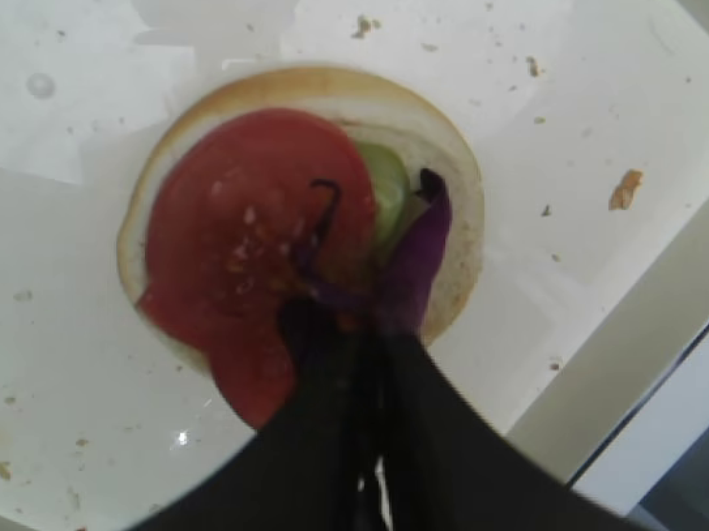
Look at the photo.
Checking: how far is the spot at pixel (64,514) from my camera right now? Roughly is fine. ~20 centimetres
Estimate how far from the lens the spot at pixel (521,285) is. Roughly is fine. ~20 centimetres
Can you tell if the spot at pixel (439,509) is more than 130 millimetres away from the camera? nope
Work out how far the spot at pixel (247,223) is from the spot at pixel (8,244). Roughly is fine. ~7 centimetres
